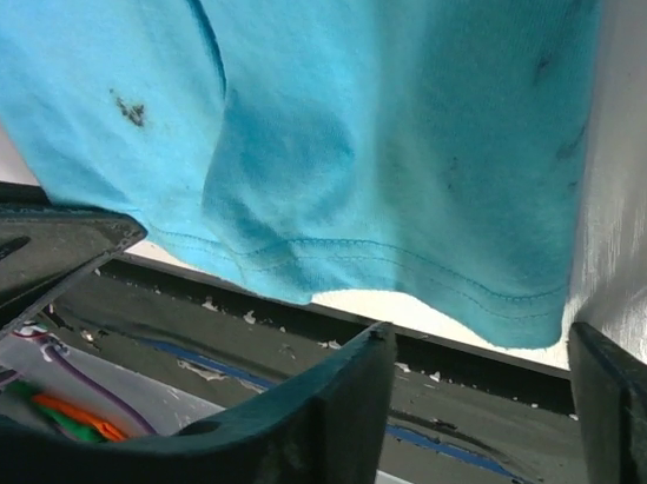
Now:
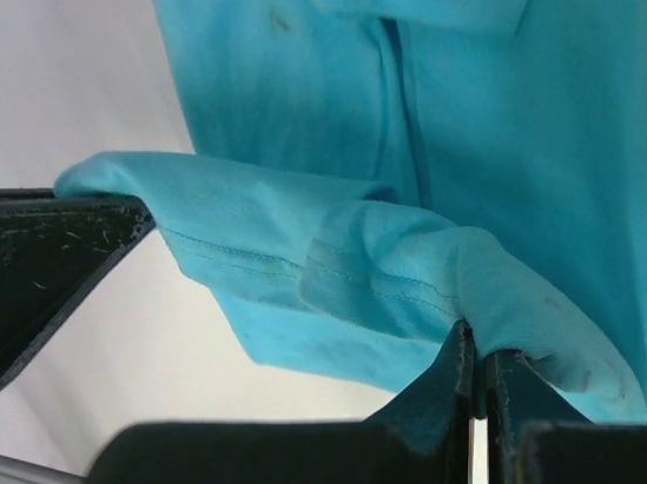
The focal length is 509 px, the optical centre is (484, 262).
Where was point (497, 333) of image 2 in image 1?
moved
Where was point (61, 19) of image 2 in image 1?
out of view
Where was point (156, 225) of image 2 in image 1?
moved
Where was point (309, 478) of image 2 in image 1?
on the gripper
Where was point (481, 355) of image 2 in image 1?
on the gripper
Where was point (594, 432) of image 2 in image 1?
on the gripper
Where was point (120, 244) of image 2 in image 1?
moved
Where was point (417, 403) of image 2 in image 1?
on the gripper
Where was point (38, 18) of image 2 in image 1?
out of view
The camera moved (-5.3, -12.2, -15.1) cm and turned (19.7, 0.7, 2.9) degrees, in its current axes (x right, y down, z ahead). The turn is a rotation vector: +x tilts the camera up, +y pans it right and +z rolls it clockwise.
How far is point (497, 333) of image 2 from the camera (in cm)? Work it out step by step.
Match in image 1: it moved, so can't triangulate
Depth by eye ≈ 12.4 cm
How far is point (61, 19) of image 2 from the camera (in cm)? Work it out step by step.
Match in image 1: out of view, so can't triangulate
Depth by eye ≈ 25.1 cm
